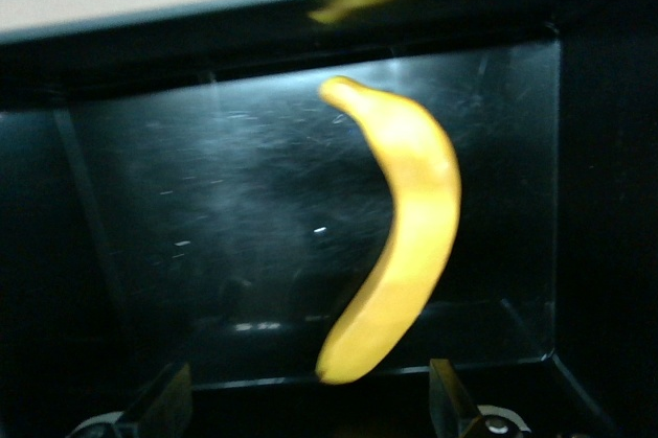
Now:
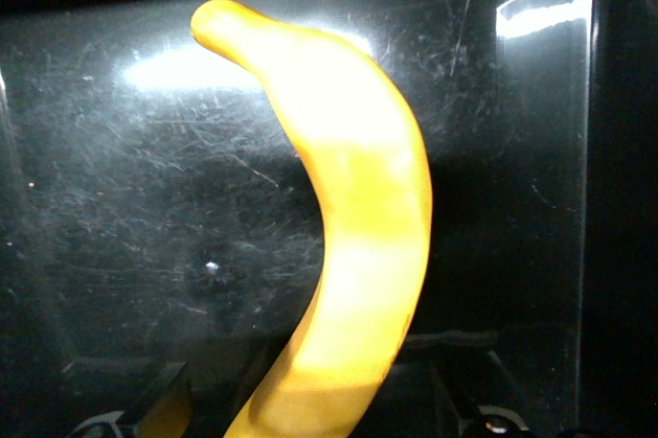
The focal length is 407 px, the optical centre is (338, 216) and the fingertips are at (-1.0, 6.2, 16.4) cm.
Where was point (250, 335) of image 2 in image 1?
[343, 274]
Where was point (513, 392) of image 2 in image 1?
[510, 324]
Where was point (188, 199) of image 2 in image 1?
[308, 189]
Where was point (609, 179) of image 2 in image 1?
[567, 178]
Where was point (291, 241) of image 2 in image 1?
[371, 215]
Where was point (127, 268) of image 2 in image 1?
[268, 231]
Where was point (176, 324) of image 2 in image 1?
[297, 266]
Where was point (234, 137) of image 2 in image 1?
[338, 152]
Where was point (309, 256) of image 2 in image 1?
[381, 224]
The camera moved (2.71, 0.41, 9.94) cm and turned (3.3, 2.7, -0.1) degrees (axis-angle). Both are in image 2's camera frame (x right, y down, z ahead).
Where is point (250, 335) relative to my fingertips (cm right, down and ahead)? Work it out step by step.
In image 1: (343, 274)
Lens distortion: small
With the camera's turn undone = (343, 274) rotated by (-3.3, -2.7, 0.1) degrees = (324, 298)
Parallax in x = 324 - 250 = 74 px
Pixels from centre = 324 - 338 = -14 px
Depth = (focal length * move right - pixels from centre * move ahead) / parallax = (407 * 2.71 - (-14) * 9.94) / 74 = (1102.97 - (-139.16)) / 74 = 1242.13 / 74 = 16.8 cm
Right of the camera = (x - centre x) * depth / focal length = (250 - 338) * 16.8 / 407 = -3.6 cm
Down from the camera = (y - centre y) * depth / focal length = (335 - 216) * 16.8 / 407 = 4.9 cm
Offset = (right, down, depth) - fingertips = (-3.6, 4.9, 16.8) - (-1.0, 6.2, 16.4) = (-2.6, -1.3, 0.4) cm
If I closed now, would that point be between the fingertips? maybe
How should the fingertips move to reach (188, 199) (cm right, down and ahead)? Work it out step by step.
In image 1: (308, 189)
Lens distortion: small
With the camera's turn undone = (308, 189) rotated by (-3.3, -2.7, 0.1) degrees = (289, 212)
Parallax in x = 289 - 188 = 101 px
Pixels from centre = 289 - 338 = -49 px
Depth = (focal length * move right - pixels from centre * move ahead) / parallax = (407 * 2.71 - (-49) * 9.94) / 101 = (1102.97 - (-487.06)) / 101 = 1590.03 / 101 = 15.7 cm
Right of the camera = (x - centre x) * depth / focal length = (188 - 338) * 15.7 / 407 = -5.8 cm
Down from the camera = (y - centre y) * depth / focal length = (199 - 216) * 15.7 / 407 = -0.7 cm
Offset = (right, down, depth) - fingertips = (-5.8, -0.7, 15.7) - (-1.0, 6.2, 16.4) = (-4.8, -6.9, -0.7) cm
If I closed now, would that point be between the fingertips? no
